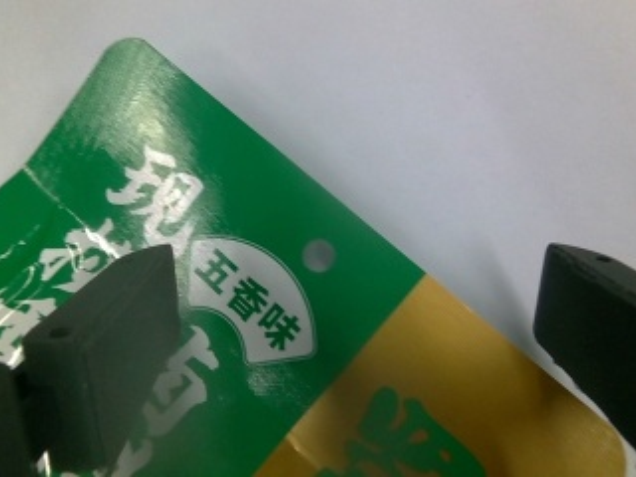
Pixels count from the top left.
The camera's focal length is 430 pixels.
Say which is more distant from the camera: the packet at pixel (x=225, y=299) or pixel (x=627, y=330).
The packet at pixel (x=225, y=299).
How far into the scene is pixel (x=201, y=82), counting from the camera? In centimeters, please.
Roughly 13.7 centimetres.
Which is nearer in depth, pixel (x=374, y=342) or pixel (x=567, y=299)?
Pixel (x=567, y=299).
